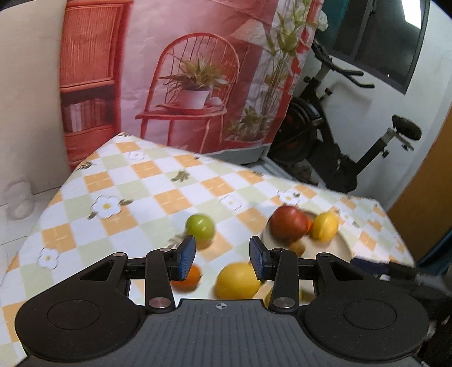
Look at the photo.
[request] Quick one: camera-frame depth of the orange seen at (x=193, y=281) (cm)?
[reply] 25.7 cm
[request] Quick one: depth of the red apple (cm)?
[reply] 34.5 cm
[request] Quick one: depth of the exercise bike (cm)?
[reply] 138.9 cm
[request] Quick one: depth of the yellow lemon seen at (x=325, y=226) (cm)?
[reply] 36.6 cm
